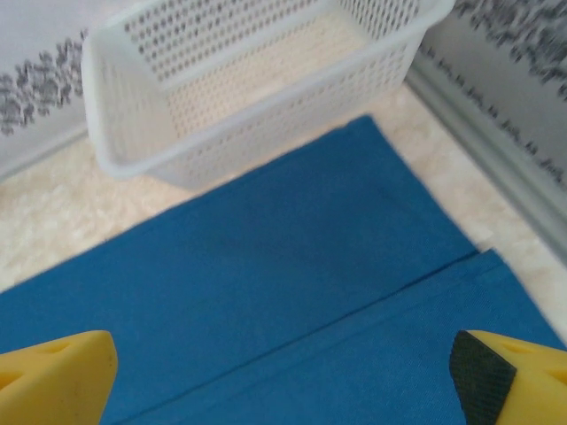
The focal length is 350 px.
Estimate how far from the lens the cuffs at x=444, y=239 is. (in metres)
0.30 m
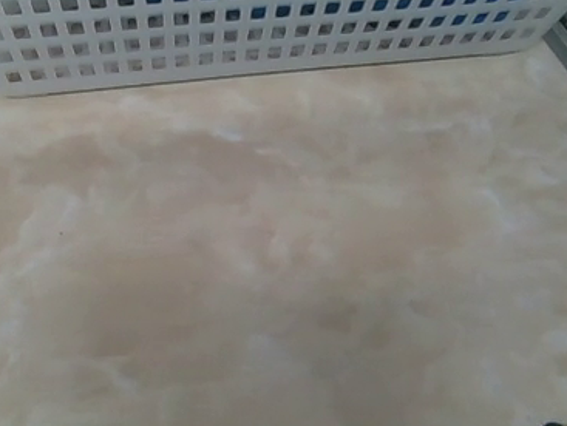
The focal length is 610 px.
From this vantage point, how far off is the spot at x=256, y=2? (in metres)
0.25 m
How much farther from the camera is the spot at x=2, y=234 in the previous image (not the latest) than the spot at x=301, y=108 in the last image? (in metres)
0.17 m
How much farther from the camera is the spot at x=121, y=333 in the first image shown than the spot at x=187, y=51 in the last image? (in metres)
0.08 m
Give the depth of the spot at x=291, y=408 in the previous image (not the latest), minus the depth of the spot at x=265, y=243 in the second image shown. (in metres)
0.04 m
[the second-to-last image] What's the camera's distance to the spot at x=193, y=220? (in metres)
0.38 m
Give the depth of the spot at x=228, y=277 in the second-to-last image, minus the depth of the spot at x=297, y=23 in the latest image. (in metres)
0.08 m
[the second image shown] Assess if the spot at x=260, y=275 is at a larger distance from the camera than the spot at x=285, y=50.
No
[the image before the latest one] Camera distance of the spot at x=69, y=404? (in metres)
0.08 m
